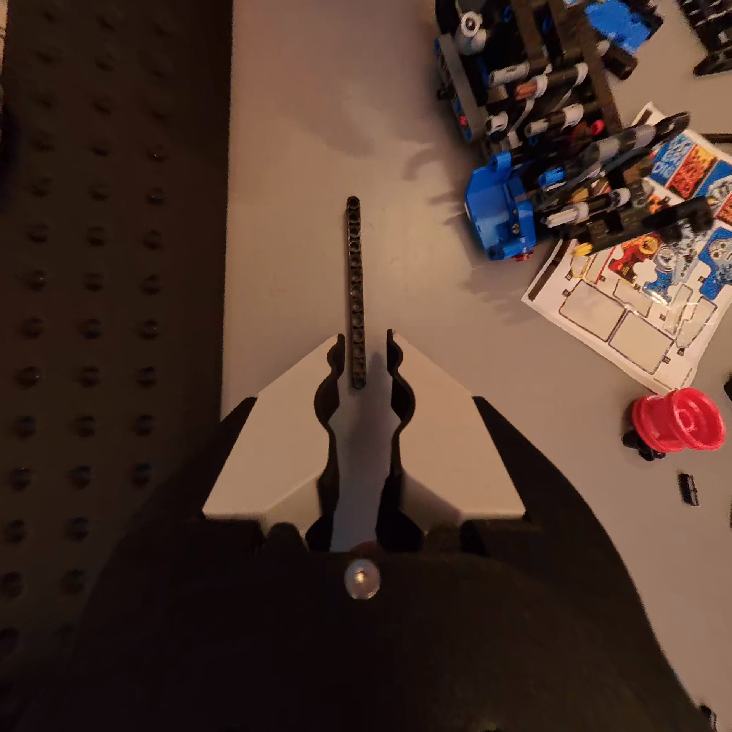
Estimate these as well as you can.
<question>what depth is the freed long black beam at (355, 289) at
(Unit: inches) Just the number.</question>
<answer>6.5</answer>
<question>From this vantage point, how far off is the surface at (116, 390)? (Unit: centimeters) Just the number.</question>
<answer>13.6</answer>
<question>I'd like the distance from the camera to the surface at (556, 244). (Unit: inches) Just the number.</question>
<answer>7.0</answer>
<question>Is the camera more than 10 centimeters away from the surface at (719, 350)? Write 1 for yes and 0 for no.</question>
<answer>1</answer>
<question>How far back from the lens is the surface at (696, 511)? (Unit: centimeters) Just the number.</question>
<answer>17.1</answer>
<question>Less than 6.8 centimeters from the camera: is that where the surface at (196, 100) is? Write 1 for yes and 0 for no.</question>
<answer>0</answer>
